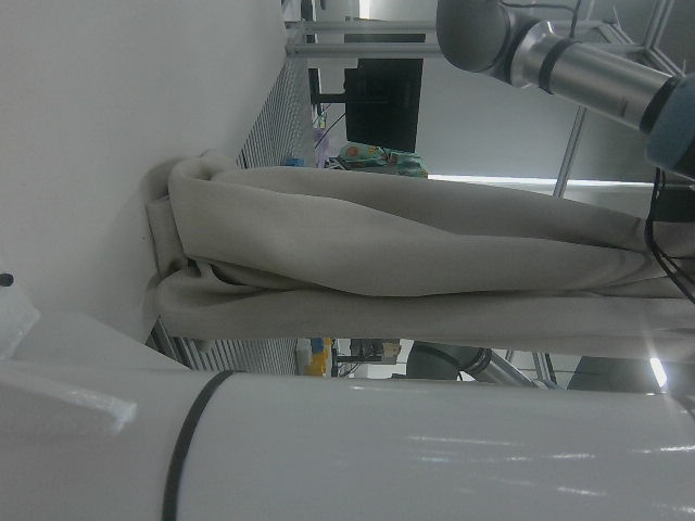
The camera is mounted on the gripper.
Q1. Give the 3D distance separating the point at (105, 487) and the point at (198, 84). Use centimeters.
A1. About 63.6 cm, straight-line.

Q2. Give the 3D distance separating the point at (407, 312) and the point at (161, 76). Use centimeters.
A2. About 42.9 cm, straight-line.

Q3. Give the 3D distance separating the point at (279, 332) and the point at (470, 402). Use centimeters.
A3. About 38.2 cm, straight-line.

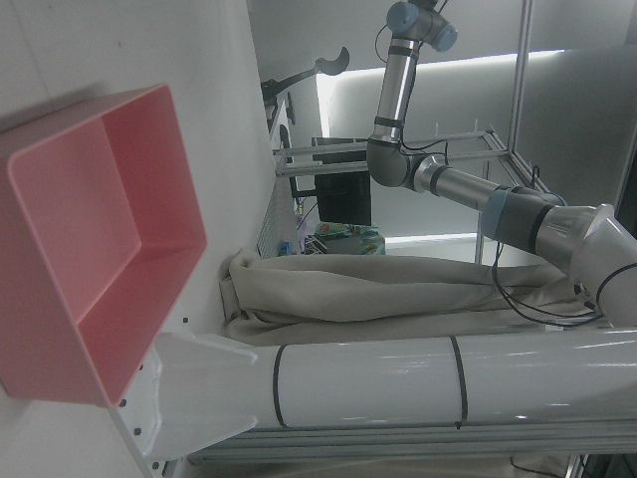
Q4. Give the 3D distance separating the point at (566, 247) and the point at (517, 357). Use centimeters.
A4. About 36.3 cm, straight-line.

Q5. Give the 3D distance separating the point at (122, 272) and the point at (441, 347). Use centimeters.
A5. About 46.2 cm, straight-line.

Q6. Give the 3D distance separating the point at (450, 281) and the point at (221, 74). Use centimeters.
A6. About 78.0 cm, straight-line.

